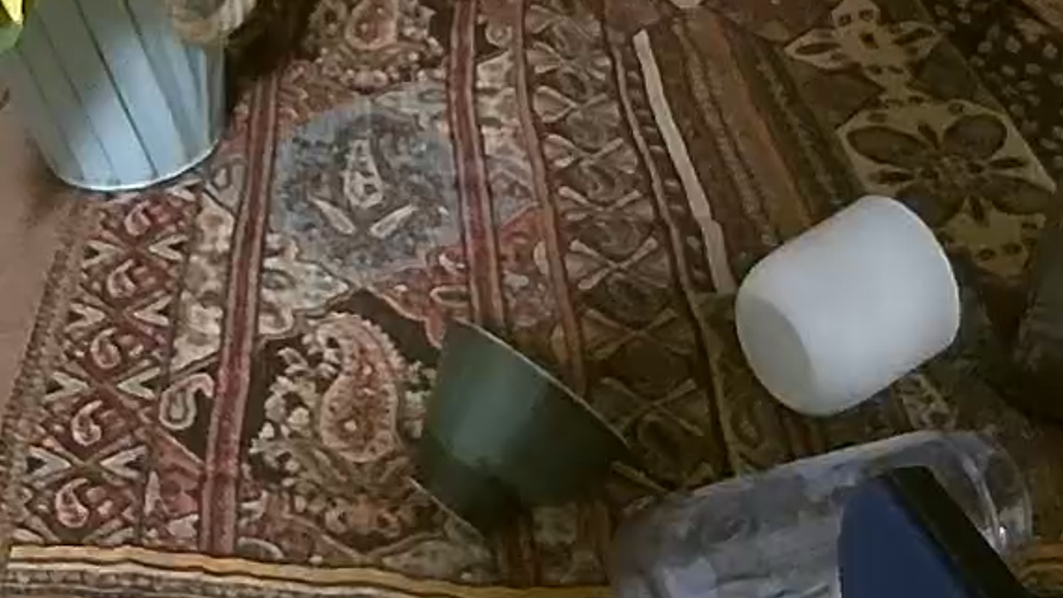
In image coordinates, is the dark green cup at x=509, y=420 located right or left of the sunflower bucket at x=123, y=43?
Right

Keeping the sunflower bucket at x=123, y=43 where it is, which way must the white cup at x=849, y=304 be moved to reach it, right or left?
Left

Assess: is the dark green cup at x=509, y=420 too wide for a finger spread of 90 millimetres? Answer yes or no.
No

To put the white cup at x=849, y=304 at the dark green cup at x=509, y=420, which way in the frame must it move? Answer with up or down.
Down

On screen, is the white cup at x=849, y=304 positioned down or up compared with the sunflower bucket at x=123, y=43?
Down

